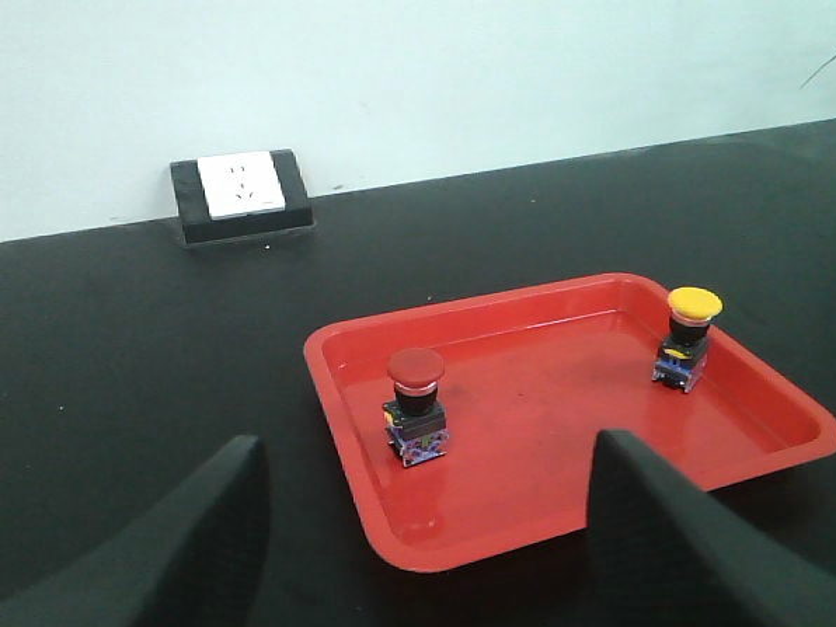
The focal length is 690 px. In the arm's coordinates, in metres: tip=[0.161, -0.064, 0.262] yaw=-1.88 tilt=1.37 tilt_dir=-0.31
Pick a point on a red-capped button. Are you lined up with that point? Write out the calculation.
Red-capped button: at (413, 368)
Going straight down, the gripper lands: below the image
Gap right in the image ≈ -0.010 m
Gap up in the image ≈ 0.273 m
Image right, in the arm's axes = (cos(yaw), sin(yaw)) = (cos(-1.88), sin(-1.88)) = (-0.304, -0.953)
Image up, in the arm's axes = (-sin(yaw), cos(yaw)) = (0.953, -0.304)
Move = gap right * image right + gap up * image up = -0.010 * (-0.304, -0.953) + 0.273 * (0.953, -0.304) = (0.263, -0.073) m
Goal = tip + move = (0.161, -0.064) + (0.263, -0.073) = (0.424, -0.137) m
Length of the move = sqrt(0.263^2 + (-0.073)^2) = 0.273 m
Lined up (within 0.02 m)? 0.273 >= 0.02, so no
